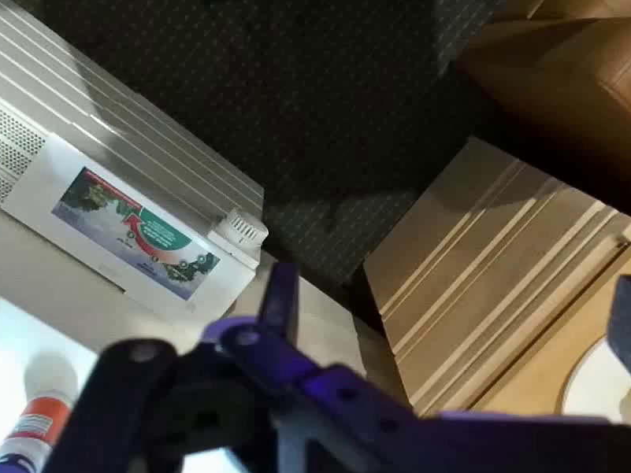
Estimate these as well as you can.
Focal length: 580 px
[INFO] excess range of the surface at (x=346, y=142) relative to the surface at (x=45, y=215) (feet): 2.0
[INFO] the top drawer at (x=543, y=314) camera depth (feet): 2.4
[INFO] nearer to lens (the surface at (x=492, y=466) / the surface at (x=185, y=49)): surface at (x=492, y=466)
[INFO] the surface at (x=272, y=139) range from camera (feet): 4.5
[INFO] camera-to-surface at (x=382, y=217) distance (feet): 4.7
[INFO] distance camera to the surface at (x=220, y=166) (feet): 3.7
